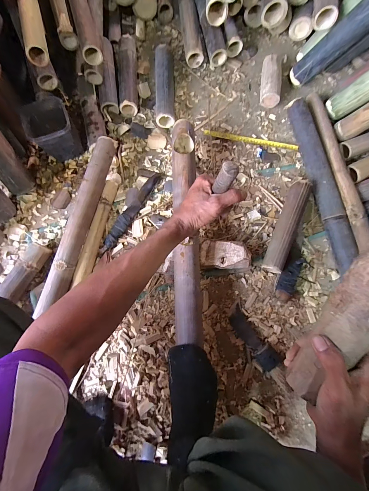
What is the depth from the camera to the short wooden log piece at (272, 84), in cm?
73.2
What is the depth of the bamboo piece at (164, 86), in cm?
72.1
